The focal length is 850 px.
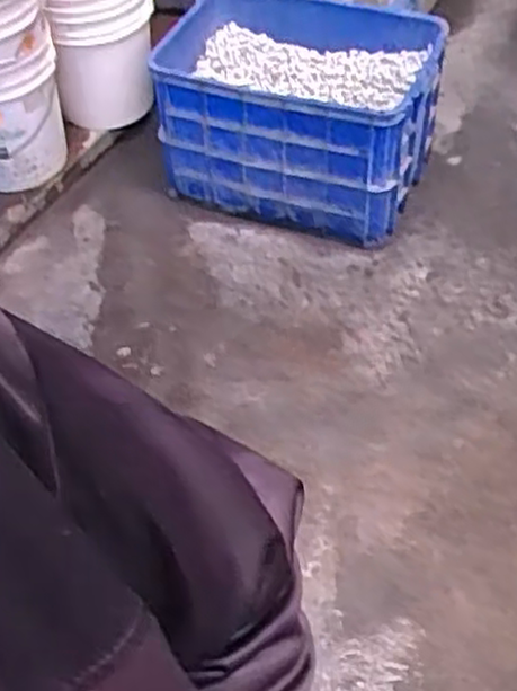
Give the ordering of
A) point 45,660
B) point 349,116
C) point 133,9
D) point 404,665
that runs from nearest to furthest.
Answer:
point 45,660, point 404,665, point 349,116, point 133,9

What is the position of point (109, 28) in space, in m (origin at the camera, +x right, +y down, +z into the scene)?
(-0.345, -0.734, 1.978)

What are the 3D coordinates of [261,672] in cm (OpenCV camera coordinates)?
(0.1, 13.9, 35.8)

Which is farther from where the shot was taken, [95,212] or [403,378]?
[95,212]

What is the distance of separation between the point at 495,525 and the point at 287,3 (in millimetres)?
1275

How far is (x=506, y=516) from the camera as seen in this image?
1.576m

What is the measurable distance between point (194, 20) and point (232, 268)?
24.32 inches

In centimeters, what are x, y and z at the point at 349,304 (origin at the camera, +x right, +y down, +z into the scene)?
(20.5, -9.1, 191.7)

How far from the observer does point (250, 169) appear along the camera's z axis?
195.7 cm

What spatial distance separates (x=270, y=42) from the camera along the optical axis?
2112 millimetres

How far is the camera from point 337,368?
72.15 inches

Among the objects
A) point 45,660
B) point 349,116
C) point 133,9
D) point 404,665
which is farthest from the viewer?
point 133,9

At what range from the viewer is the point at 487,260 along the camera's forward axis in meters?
2.005

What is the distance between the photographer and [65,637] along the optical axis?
0.206 metres

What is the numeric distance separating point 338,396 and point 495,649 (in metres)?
0.596

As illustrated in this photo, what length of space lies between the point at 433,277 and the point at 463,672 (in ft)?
2.882

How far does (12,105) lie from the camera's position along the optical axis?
180.6 cm

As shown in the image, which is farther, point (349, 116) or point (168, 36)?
point (168, 36)

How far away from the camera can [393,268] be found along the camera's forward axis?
1.978m

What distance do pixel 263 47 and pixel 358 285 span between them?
65.1 centimetres

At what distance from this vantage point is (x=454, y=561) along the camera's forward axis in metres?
1.528

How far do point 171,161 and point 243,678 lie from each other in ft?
5.836

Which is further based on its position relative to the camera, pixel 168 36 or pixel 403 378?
pixel 168 36
